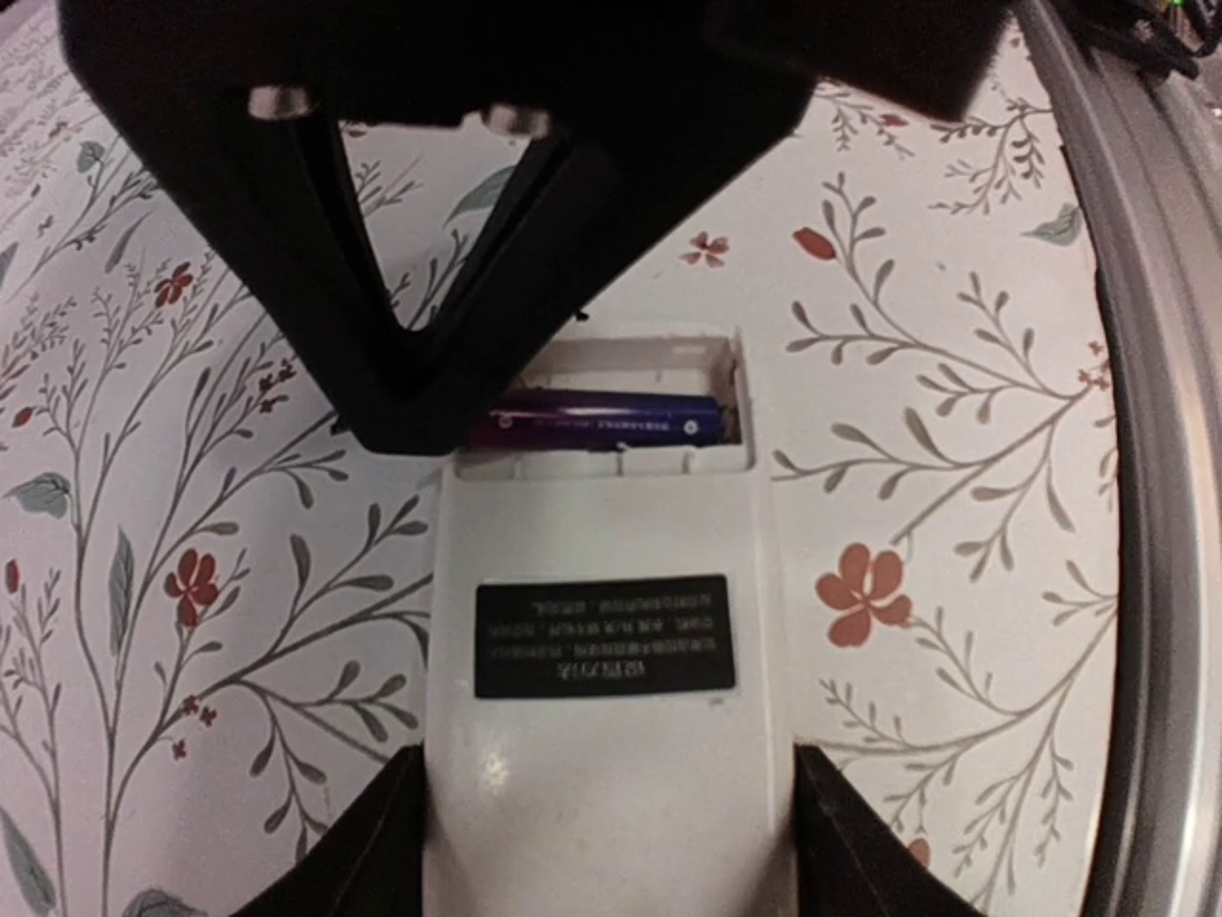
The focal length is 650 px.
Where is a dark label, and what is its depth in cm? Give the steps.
Pixel: (631, 635)
Opposite edges: (476, 643), (729, 632)
Size in pixels = sqrt((729 - 476)^2 + (643 - 632)^2) = 253 px
Real size ≈ 3.6 cm
Depth = focal length * real size / size in pixels = 650 * 3.6 / 253 = 9.2 cm
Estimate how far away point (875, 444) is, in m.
0.119
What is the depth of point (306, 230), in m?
0.063
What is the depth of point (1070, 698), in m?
0.095
